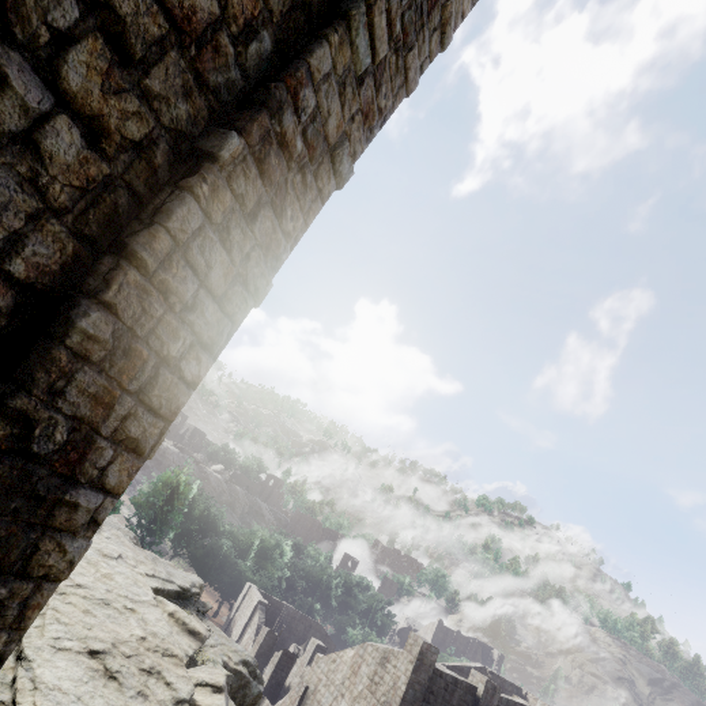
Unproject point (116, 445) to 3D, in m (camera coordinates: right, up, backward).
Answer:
(-1.75, -0.68, -3.14)

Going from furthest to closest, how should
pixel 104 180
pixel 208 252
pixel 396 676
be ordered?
pixel 396 676, pixel 208 252, pixel 104 180

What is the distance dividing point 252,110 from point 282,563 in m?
67.9

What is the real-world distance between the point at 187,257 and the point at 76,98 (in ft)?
3.63

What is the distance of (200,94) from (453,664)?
4316 cm

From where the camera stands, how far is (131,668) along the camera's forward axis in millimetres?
7343

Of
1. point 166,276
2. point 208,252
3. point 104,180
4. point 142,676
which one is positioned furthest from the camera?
point 142,676

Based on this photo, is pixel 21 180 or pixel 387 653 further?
pixel 387 653

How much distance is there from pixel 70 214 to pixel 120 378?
3.61 feet

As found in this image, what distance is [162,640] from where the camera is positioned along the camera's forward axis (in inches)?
335

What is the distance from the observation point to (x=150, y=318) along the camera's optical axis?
3052mm

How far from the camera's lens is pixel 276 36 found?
3645 mm

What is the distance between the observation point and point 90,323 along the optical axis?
2652 mm

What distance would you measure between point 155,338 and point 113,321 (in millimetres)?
385

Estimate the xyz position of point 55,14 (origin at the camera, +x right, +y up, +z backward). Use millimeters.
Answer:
(-1569, 1775, -2244)

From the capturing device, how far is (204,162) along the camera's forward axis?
125 inches

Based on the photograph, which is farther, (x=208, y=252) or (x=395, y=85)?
(x=395, y=85)

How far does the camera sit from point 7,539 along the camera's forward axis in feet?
8.55

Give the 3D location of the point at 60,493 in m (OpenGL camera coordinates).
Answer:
(-1.97, -0.94, -2.84)

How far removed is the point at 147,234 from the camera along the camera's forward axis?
2.88 metres

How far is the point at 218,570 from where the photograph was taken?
57446 mm

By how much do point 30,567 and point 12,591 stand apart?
0.15m

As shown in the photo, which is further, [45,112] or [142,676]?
[142,676]
